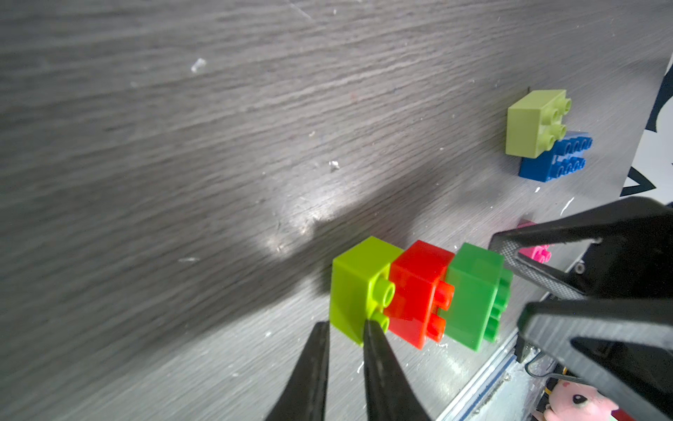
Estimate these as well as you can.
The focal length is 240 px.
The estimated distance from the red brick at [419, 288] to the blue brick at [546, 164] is 15.3cm.
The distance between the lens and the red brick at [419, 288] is 9.3cm.
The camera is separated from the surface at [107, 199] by 6.3cm.
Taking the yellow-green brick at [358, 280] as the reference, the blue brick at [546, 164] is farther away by 8.2cm.
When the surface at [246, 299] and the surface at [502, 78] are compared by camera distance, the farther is the surface at [502, 78].
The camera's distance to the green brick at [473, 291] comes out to 9.5cm.
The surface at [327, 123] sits 9.0cm from the camera.
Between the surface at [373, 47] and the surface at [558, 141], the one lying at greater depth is the surface at [558, 141].
